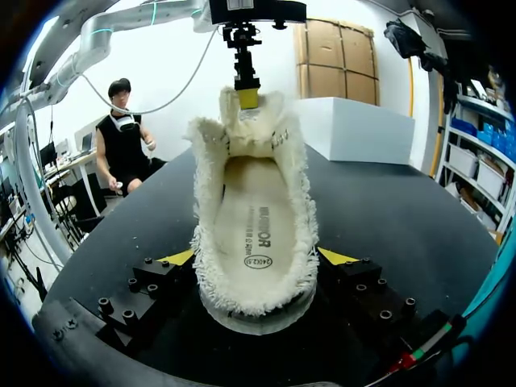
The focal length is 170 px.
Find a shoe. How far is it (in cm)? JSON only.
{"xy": [255, 239], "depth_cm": 11.7}
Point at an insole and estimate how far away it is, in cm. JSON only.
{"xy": [255, 217], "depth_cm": 13.6}
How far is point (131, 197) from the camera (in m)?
0.225
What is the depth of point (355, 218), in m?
0.169
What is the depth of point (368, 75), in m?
1.055
